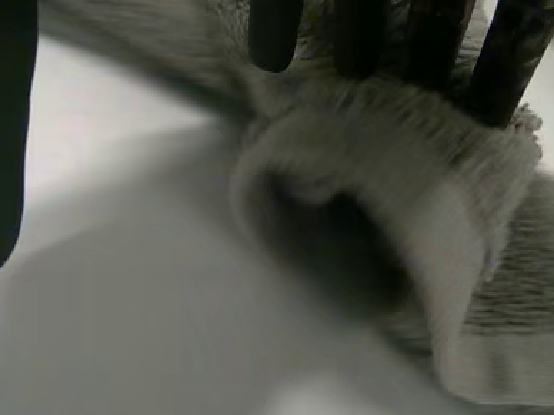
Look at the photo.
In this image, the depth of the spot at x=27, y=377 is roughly 13 centimeters.
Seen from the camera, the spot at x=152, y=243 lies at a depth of 17 centimeters.
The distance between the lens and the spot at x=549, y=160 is 40 centimeters.
